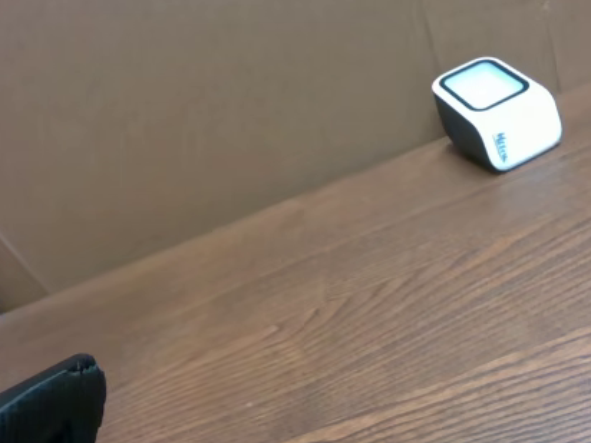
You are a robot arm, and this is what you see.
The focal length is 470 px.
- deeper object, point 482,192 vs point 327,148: Point 327,148
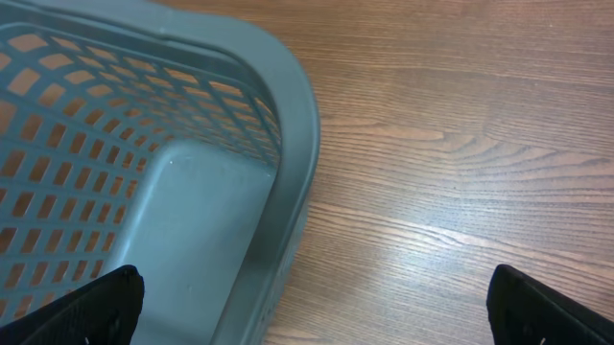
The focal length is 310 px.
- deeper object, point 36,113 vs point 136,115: Point 136,115
